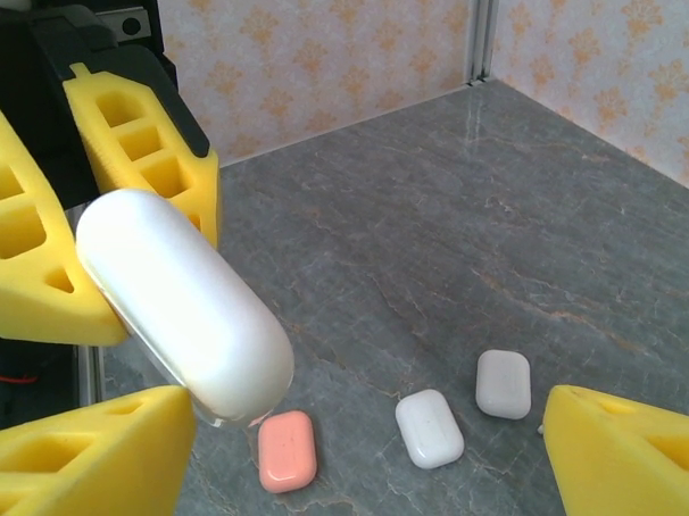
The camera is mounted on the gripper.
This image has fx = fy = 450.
(1) Would a straight-line move of 40 cm from the gripper's fingertips be too short to reach the pink case at pixel [287, 447]? True or false?
Solution: false
(2) Is the pale charging case at pixel [208, 333] situated farther than 2 cm from the tips of the gripper's fingers, straight-line? True or false?
Solution: true
